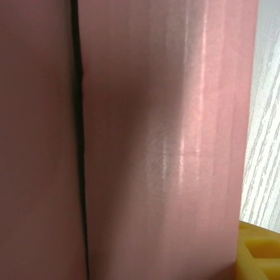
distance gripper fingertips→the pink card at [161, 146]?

The fingertips are 5.1 centimetres from the pink card at [161, 146].

